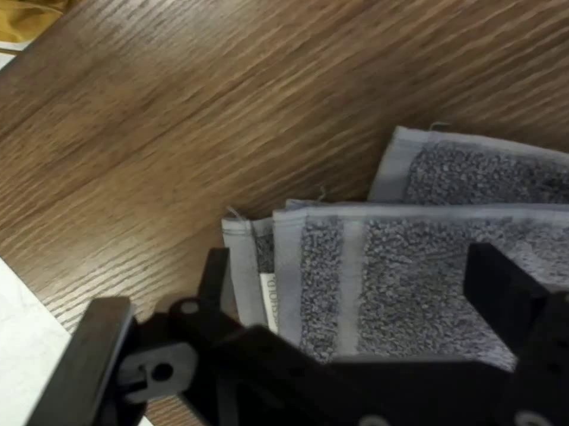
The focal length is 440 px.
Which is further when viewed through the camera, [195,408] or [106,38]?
[106,38]

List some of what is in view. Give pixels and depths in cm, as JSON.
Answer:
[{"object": "towel", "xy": [413, 279], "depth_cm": 18.9}]

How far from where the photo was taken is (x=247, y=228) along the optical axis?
20.5 cm

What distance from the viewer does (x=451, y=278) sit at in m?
0.186

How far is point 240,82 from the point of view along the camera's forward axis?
0.186m

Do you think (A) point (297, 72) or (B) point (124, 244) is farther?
(B) point (124, 244)

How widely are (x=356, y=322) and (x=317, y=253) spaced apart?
0.127 ft

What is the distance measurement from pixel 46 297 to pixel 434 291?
0.667 ft

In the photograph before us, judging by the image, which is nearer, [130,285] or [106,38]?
[106,38]

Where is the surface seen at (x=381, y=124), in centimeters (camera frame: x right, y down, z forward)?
(4.1, -3.8, 18.5)

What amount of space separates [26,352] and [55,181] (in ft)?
3.975

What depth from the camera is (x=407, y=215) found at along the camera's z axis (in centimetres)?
17.9

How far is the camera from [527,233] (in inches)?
6.83

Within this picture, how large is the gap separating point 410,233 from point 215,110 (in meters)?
0.099

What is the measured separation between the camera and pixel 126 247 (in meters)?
0.221

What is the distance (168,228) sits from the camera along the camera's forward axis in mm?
215

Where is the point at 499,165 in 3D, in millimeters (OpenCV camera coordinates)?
(87, -19, 177)

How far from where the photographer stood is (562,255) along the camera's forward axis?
0.573 feet
